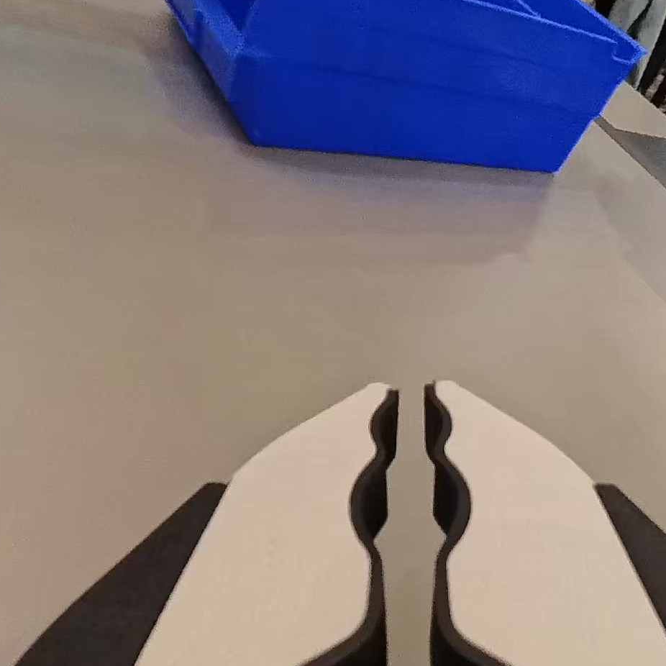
the surface at (58, 114) depth from viewpoint ... 36 cm.
the surface at (130, 459) depth value ... 20 cm.
the surface at (385, 144) camera distance ... 42 cm.
distance the surface at (58, 114) to the surface at (385, 144) ... 19 cm.
the surface at (447, 220) range from camera ... 39 cm.
Euclidean the surface at (447, 220)–the surface at (429, 62) ... 9 cm.
depth of the surface at (429, 62) ... 38 cm.
the surface at (527, 118) depth value ... 44 cm.
